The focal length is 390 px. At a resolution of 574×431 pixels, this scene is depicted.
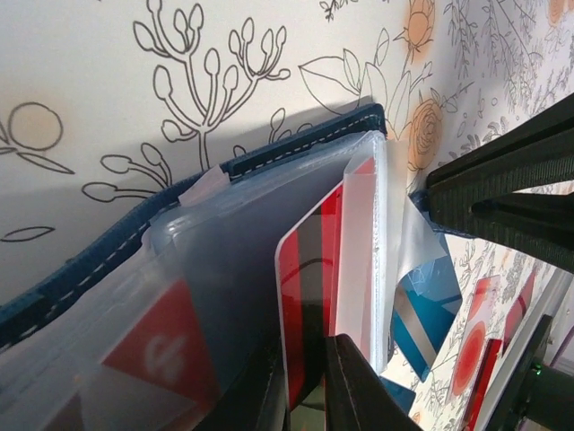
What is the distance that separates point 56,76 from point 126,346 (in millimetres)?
47

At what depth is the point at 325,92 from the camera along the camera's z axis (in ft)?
0.325

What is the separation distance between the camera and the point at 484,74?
17.2cm

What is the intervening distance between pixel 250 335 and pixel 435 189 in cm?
9.1

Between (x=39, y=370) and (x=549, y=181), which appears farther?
(x=549, y=181)

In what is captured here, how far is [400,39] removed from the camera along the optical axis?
0.387 ft

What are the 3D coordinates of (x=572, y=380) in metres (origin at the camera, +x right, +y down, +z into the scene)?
(0.301, 0.173, 0.393)

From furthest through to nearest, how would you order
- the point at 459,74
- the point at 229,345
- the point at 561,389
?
the point at 561,389 > the point at 459,74 > the point at 229,345

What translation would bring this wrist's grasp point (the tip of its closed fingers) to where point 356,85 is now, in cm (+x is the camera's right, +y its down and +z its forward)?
(1.4, -7.0, 1.3)

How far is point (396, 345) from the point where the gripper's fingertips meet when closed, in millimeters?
88

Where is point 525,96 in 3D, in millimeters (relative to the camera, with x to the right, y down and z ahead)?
(142, -71, 224)

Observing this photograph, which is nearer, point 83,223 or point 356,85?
point 83,223

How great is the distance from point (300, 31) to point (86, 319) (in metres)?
0.074

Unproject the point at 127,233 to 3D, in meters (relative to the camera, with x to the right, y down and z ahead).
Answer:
(-0.028, 0.003, 0.070)

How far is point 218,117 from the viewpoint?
0.078 metres

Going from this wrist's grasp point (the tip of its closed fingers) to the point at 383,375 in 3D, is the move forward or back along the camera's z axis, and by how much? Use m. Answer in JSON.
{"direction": "forward", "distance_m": 0.070}

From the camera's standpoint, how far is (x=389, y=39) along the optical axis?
0.373 ft

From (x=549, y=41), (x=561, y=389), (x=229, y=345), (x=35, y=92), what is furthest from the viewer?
(x=561, y=389)

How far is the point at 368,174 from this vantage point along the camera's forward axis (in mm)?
107

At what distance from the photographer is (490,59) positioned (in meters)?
0.173

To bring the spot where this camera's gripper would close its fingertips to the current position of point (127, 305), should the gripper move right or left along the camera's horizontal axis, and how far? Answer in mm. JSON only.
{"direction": "left", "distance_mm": 34}

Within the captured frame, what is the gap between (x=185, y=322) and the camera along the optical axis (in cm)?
8.0

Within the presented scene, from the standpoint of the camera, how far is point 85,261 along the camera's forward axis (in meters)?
0.065

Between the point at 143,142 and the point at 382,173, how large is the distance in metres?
0.073

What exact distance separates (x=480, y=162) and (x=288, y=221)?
85 millimetres

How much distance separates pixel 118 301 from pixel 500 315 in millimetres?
319

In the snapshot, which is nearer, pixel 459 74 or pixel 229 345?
pixel 229 345
